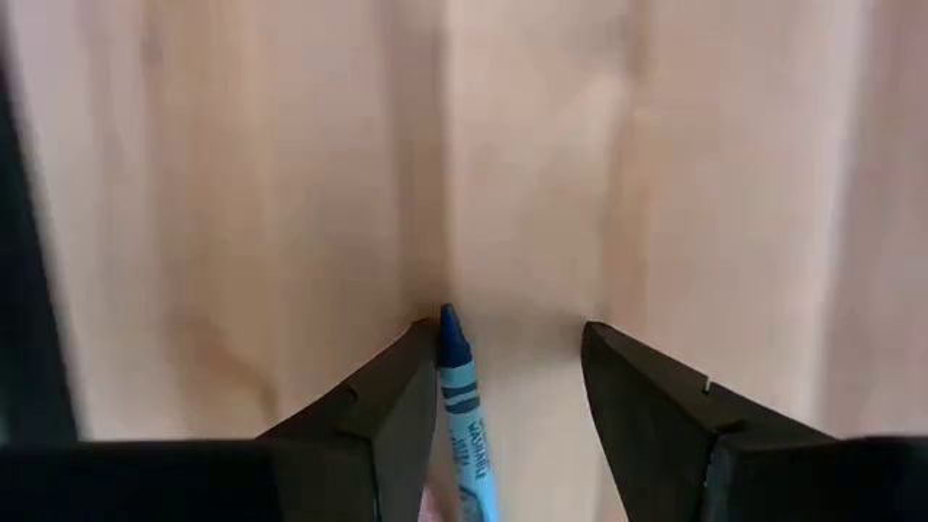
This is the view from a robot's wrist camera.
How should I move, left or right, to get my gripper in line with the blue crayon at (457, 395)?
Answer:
Left.
